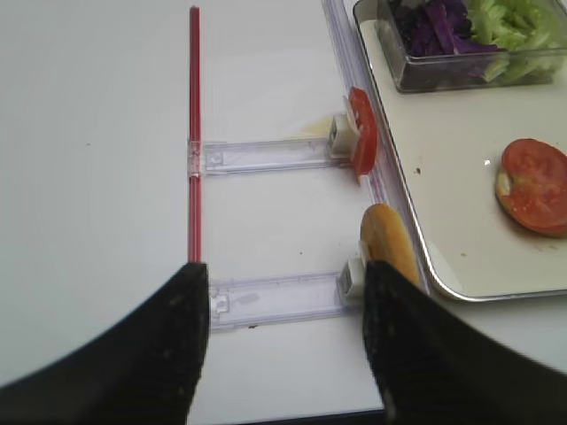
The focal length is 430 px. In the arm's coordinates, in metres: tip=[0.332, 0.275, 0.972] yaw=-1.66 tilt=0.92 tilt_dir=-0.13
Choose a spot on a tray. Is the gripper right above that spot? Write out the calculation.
Tray: at (449, 136)
Where the gripper would land: (271, 392)
Offset right in the image ≈ 0.176 m
Offset up in the image ≈ 0.231 m
Image right, in the arm's axes = (cos(yaw), sin(yaw)) = (cos(-1.66), sin(-1.66)) = (-0.089, -0.996)
Image up, in the arm's axes = (-sin(yaw), cos(yaw)) = (0.996, -0.089)
Move = offset right * image right + offset up * image up = 0.176 * (-0.089, -0.996) + 0.231 * (0.996, -0.089) = (0.214, -0.196) m
New position = tip + move = (0.332, 0.275) + (0.214, -0.196) = (0.546, 0.079) m
Distance to move = sqrt(0.214^2 + (-0.196)^2) = 0.290 m
Lined up (within 0.02 m)? 0.290 >= 0.02, so no
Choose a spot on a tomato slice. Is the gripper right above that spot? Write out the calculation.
Tomato slice: at (534, 197)
Where the gripper would land: (271, 392)
Offset right in the image ≈ 0.225 m
Offset up in the image ≈ 0.149 m
Image right, in the arm's axes = (cos(yaw), sin(yaw)) = (cos(-1.66), sin(-1.66)) = (-0.089, -0.996)
Image up, in the arm's axes = (-sin(yaw), cos(yaw)) = (0.996, -0.089)
Move = offset right * image right + offset up * image up = 0.225 * (-0.089, -0.996) + 0.149 * (0.996, -0.089) = (0.128, -0.237) m
New position = tip + move = (0.332, 0.275) + (0.128, -0.237) = (0.460, 0.038) m
Distance to move = sqrt(0.128^2 + (-0.237)^2) = 0.269 m
Lined up (within 0.02 m)? 0.269 >= 0.02, so no
